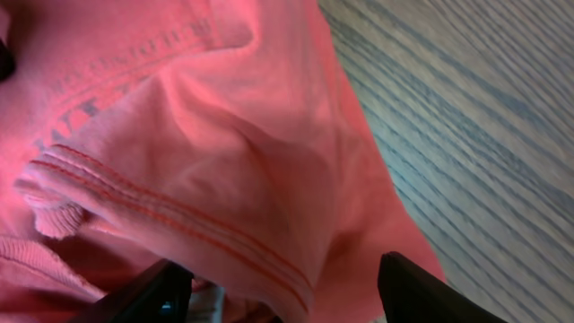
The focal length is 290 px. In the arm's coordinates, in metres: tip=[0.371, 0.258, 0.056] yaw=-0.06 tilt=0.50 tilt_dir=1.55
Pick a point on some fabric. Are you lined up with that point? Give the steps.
Fabric: at (190, 157)
Going straight down, the gripper lands at: (287, 232)
Gap right in the image ≈ -0.030 m
Gap up in the image ≈ 0.036 m
Image right, in the arm's axes = (cos(yaw), sin(yaw)) = (cos(-0.06), sin(-0.06)) = (0.998, -0.060)
Image up, in the arm's axes = (-sin(yaw), cos(yaw)) = (0.060, 0.998)
Move = gap right × image right + gap up × image up = -0.030 × (0.998, -0.060) + 0.036 × (0.060, 0.998) = (-0.028, 0.038) m
New position = tip + move = (0.371, 0.258) + (-0.028, 0.038) = (0.343, 0.296) m
Length of the move = √((-0.028)² + 0.038²) = 0.047 m
Lined up (within 0.02 m)? 0.047 ≥ 0.02, so no
